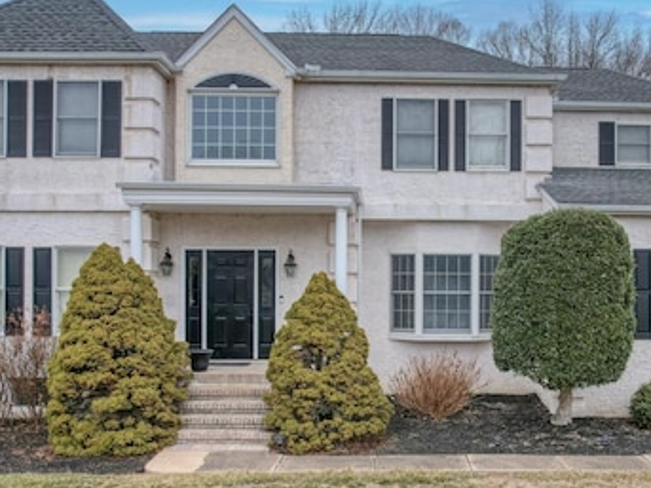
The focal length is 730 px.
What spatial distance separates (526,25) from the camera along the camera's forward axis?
36.5 meters

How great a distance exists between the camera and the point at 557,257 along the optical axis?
408 inches

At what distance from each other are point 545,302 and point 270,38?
26.3 feet

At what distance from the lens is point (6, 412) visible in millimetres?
12237

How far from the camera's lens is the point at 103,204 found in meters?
13.2

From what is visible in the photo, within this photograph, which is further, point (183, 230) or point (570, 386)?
point (183, 230)

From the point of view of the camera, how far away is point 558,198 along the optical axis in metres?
12.2

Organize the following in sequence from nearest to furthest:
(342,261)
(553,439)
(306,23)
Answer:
(553,439), (342,261), (306,23)

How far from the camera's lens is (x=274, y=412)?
34.4 ft

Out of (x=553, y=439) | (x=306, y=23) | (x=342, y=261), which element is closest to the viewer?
(x=553, y=439)

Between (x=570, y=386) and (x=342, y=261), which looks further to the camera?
(x=342, y=261)

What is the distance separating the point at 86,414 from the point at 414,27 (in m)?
30.6

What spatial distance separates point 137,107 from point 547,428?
8684mm

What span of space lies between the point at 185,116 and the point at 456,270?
5672 millimetres

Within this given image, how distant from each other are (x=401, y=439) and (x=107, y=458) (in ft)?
12.9

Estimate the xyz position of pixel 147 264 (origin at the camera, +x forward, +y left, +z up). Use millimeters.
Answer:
(13015, 2982, -381)

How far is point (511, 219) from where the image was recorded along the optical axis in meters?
13.3

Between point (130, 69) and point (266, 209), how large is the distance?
329 centimetres

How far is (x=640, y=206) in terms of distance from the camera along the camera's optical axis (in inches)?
457

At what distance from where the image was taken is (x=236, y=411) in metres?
11.4

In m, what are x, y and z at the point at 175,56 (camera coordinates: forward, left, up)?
(15.30, 2.89, 3.67)

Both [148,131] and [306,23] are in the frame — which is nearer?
[148,131]

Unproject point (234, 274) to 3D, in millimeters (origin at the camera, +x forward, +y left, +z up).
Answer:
(13874, 1642, -580)
